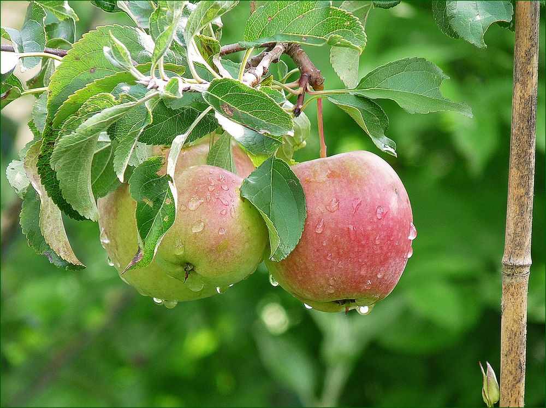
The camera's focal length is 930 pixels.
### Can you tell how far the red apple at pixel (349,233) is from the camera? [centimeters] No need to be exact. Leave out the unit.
41

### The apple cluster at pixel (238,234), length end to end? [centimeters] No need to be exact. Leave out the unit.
14

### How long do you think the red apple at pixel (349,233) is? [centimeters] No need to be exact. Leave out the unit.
7

